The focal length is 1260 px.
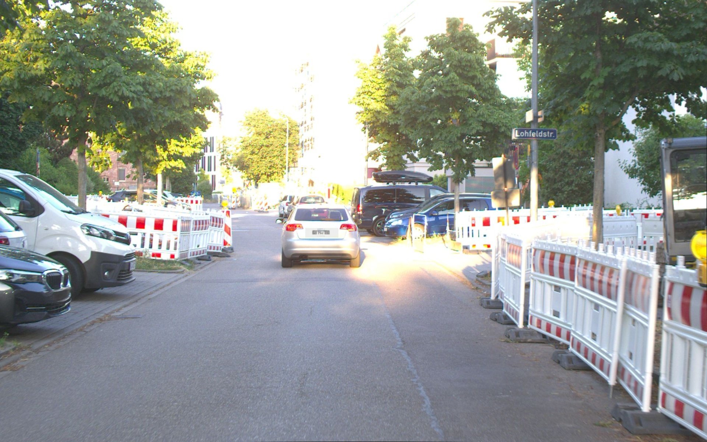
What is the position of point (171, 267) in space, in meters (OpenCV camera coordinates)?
(-3.67, 1.04, 25.86)

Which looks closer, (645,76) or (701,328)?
(701,328)

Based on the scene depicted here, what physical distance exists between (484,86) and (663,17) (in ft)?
56.8

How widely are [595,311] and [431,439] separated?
3695 millimetres

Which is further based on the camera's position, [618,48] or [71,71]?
[71,71]

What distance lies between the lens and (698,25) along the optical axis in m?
22.1

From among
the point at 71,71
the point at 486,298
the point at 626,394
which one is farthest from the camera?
the point at 71,71

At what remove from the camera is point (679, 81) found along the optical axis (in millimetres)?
22611

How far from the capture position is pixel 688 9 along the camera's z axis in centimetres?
2227

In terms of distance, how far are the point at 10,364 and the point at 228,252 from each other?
21.8 m

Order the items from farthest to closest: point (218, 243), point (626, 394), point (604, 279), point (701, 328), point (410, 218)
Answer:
point (410, 218) → point (218, 243) → point (604, 279) → point (626, 394) → point (701, 328)

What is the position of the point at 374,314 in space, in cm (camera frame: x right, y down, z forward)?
(30, 127, 1645)

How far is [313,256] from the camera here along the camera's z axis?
2715 cm

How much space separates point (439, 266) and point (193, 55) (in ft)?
47.5

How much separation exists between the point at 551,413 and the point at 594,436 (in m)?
0.89

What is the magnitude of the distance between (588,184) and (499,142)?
595 centimetres

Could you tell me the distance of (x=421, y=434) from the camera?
8177mm

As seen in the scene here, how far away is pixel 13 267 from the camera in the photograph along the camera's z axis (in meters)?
13.0

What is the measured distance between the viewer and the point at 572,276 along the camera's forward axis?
1274cm

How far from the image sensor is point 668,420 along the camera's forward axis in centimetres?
828

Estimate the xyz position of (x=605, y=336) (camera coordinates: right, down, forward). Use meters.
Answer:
(2.18, 1.02, 10.81)

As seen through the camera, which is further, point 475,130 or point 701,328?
point 475,130

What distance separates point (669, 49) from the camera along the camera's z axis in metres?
21.2
